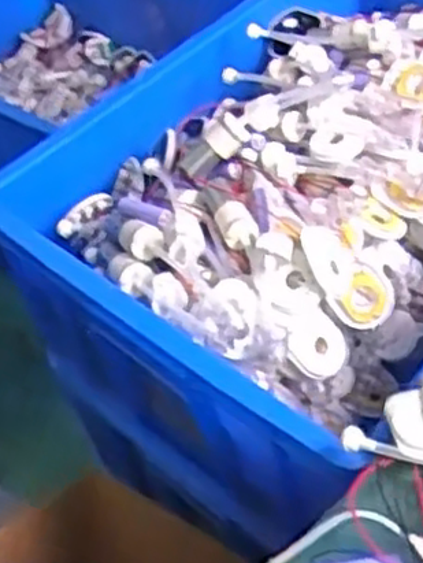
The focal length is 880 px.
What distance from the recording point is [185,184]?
75.8cm

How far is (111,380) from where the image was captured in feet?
2.776

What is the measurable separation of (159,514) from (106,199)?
300mm

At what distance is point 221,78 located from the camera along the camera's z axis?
85.3 cm

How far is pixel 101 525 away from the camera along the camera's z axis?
34.31 inches

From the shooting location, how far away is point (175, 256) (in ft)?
2.219

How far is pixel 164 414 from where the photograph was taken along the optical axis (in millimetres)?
799

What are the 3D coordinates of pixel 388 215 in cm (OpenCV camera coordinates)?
(15.4, -5.7, 76.1)

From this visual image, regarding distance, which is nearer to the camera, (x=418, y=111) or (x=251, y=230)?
(x=251, y=230)

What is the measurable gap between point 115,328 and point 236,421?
0.387 ft

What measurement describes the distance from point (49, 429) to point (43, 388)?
0.072 m

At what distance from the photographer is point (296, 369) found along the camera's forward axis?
70.3 cm

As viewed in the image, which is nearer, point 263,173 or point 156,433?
point 263,173

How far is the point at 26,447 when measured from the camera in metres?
1.615

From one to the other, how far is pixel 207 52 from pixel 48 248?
282 millimetres

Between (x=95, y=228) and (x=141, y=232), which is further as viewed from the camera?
(x=95, y=228)

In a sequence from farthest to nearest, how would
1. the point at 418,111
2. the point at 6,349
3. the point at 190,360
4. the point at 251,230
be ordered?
the point at 6,349 → the point at 418,111 → the point at 251,230 → the point at 190,360

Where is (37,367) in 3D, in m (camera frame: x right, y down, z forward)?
(-0.306, 0.148, 1.653)

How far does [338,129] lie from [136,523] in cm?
41.0

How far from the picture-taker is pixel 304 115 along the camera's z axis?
766 mm

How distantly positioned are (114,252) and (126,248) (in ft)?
0.072

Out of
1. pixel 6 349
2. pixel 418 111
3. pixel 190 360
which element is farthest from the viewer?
pixel 6 349

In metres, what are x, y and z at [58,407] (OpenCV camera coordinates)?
(-0.267, 0.216, 1.646)
